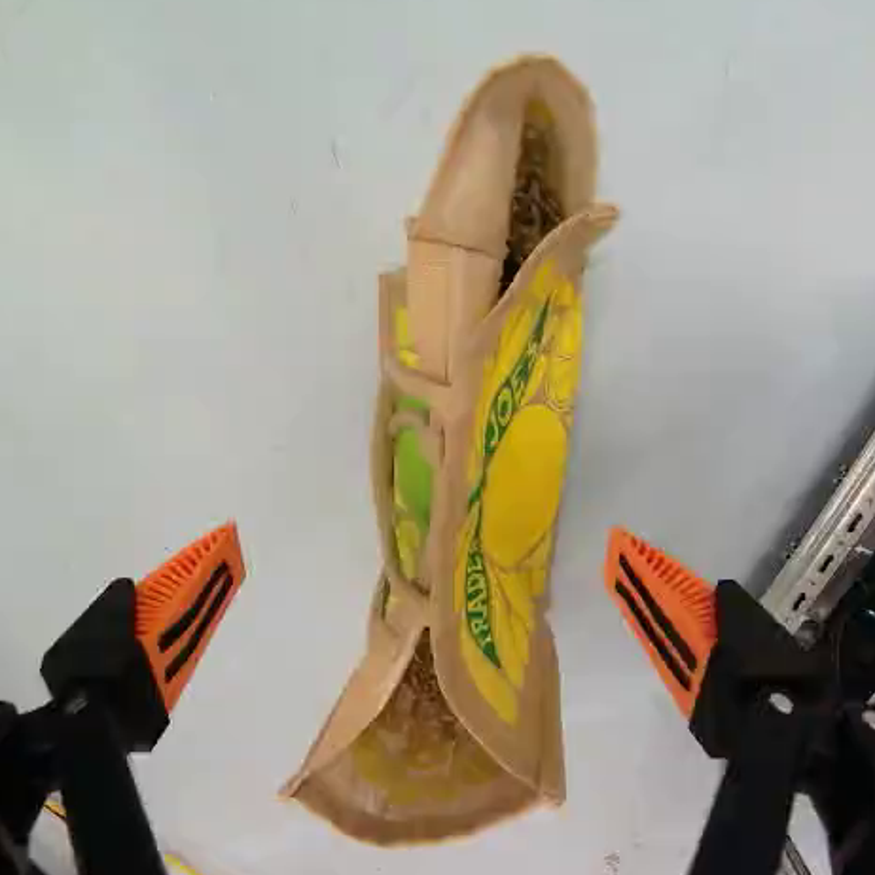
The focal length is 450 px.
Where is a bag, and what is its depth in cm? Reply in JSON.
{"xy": [521, 483], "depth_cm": 42.0}
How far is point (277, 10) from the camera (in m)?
0.458
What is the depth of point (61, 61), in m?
0.492
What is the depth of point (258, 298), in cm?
53.6
